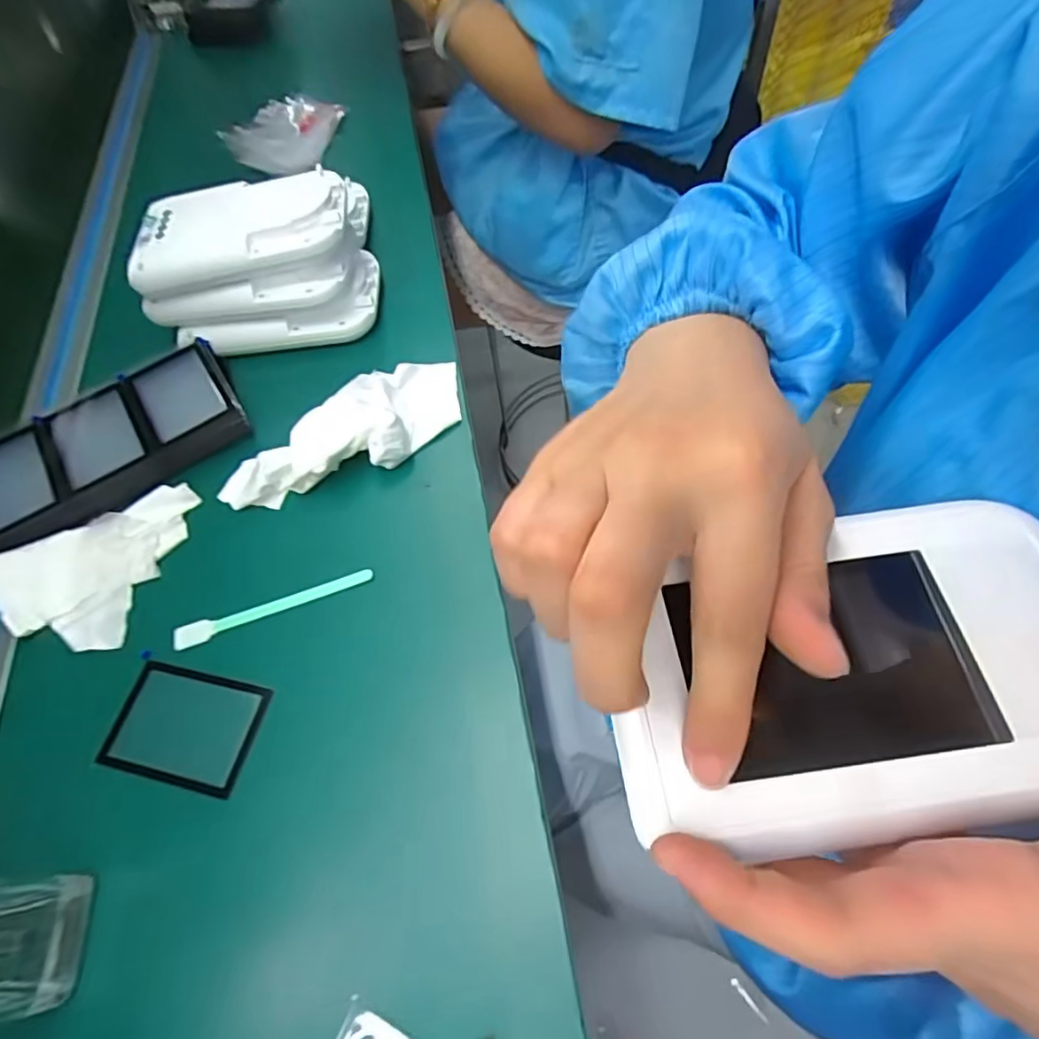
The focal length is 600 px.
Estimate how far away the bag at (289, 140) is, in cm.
60.6
